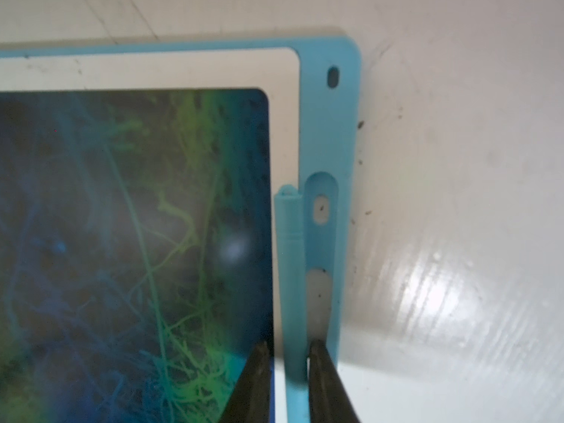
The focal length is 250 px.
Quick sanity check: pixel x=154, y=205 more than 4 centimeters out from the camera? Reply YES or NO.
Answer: YES.
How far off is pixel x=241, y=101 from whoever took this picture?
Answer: 7.2 centimeters.
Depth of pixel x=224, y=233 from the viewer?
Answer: It's about 8.4 centimeters away.
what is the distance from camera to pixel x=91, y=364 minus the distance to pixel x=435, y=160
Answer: The gap is 4.2 centimeters.
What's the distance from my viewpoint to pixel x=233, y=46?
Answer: Approximately 7.0 centimeters.
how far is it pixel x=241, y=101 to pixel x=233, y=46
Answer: About 1.4 centimeters.
